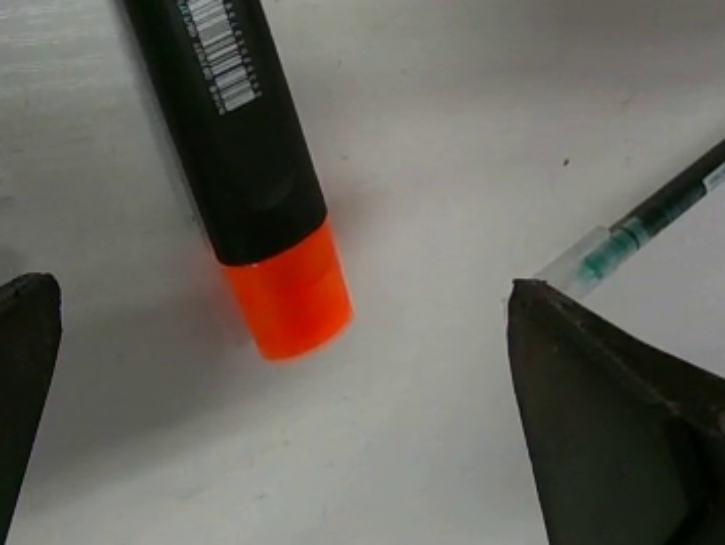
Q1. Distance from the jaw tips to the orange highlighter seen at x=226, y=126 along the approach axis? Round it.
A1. 0.03 m

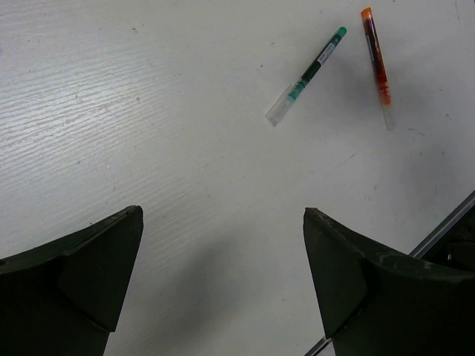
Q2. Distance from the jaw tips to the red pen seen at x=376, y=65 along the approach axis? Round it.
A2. 0.24 m

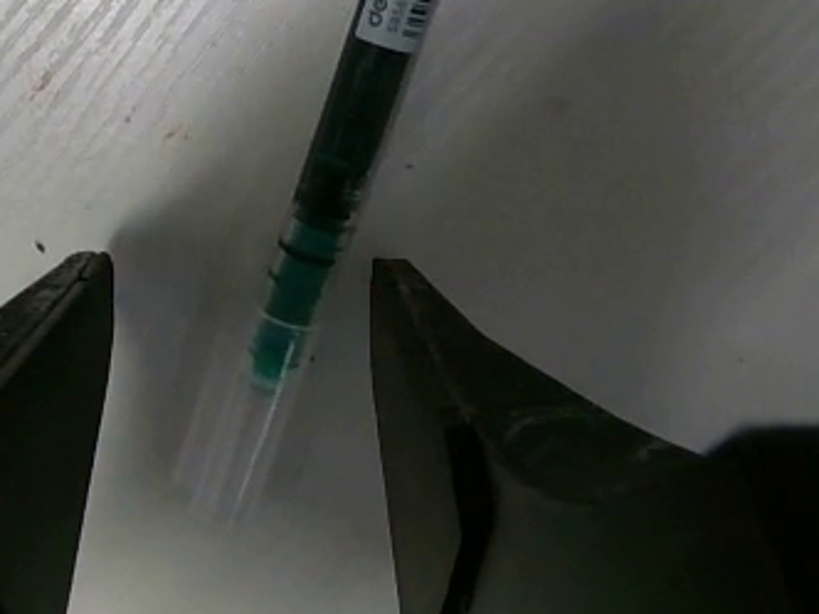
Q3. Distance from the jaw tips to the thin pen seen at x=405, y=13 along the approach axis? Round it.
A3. 0.02 m

